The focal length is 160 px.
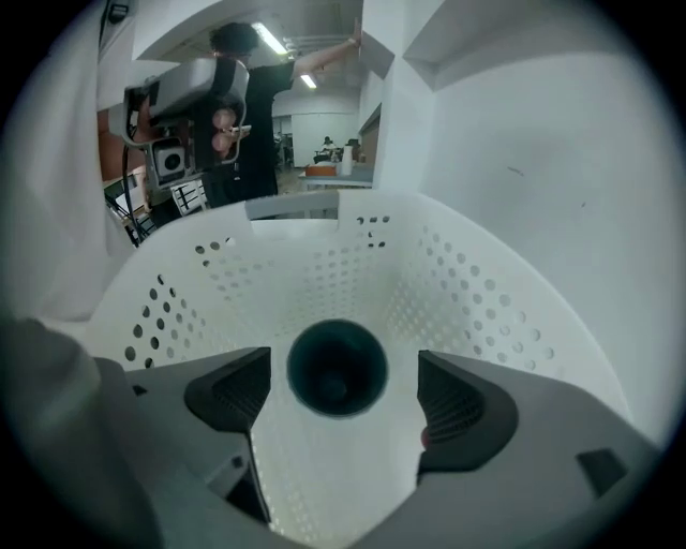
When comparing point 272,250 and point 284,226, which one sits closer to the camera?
point 272,250

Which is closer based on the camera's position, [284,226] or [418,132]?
[284,226]

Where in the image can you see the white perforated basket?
(321, 268)

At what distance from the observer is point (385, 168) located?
2.453 feet

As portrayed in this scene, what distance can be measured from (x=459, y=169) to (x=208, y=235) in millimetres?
684

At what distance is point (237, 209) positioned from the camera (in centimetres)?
12.0

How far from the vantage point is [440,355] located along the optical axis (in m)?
0.067

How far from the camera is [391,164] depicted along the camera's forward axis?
2.391 feet

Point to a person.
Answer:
(264, 129)

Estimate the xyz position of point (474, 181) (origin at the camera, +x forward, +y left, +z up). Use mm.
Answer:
(361, -400, 271)

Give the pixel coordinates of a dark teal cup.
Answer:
(337, 367)

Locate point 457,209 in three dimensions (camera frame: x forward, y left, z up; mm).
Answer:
(463, -401, 216)

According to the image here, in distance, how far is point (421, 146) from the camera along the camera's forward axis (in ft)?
2.098

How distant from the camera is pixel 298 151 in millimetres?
4668

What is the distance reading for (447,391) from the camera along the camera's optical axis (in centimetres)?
5.0

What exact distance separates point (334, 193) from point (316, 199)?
18 mm

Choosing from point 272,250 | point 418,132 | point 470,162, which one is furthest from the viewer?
point 418,132

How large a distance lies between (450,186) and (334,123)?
5.822 metres

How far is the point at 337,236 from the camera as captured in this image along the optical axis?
0.172m

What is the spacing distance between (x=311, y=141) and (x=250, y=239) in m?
6.194
